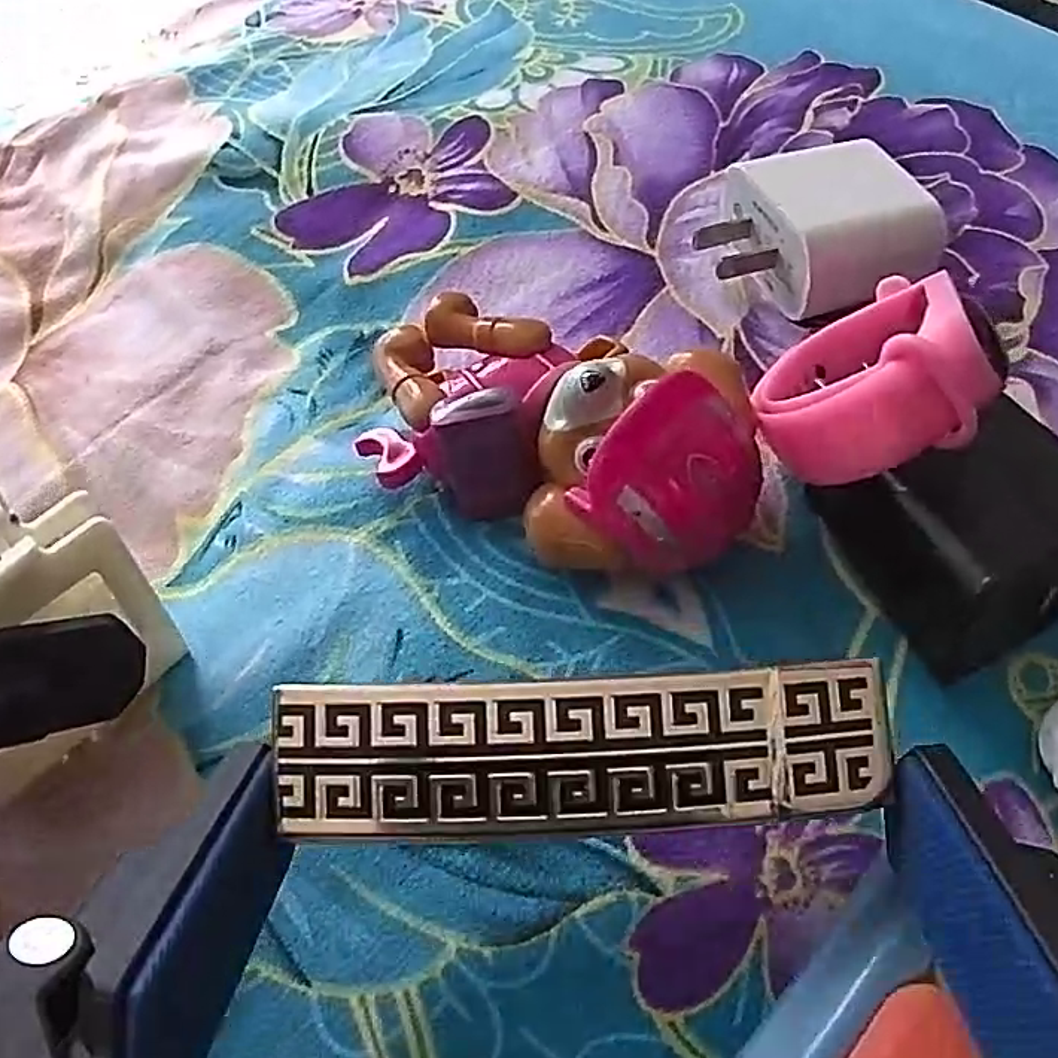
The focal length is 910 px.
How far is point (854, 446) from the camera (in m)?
0.14
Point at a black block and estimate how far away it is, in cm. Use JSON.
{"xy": [979, 543], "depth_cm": 13.8}
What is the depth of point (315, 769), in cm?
10.8
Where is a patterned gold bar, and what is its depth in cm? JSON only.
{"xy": [641, 751], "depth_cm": 11.0}
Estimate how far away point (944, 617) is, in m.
0.14
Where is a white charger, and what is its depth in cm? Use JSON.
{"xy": [830, 219], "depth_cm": 19.9}
